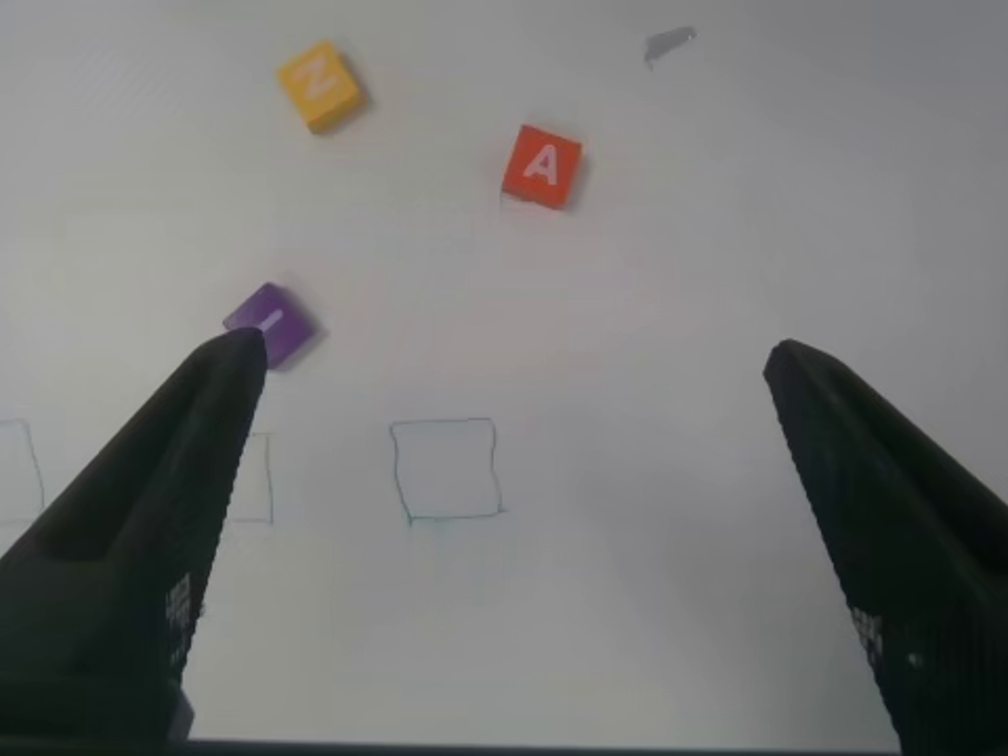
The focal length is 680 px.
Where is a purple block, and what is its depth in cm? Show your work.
Pixel: (269, 311)
Endpoints: (248, 301), (293, 351)
Apparent size = √((293 - 248)² + (351 - 301)²) = 67 px
Real size ≈ 3.1 cm
Distance = focal length × real size / apparent size = 680 × 3.1 / 67 = 31.5 cm
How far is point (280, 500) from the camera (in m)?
0.332
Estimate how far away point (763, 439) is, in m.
0.335
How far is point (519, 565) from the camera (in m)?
0.334
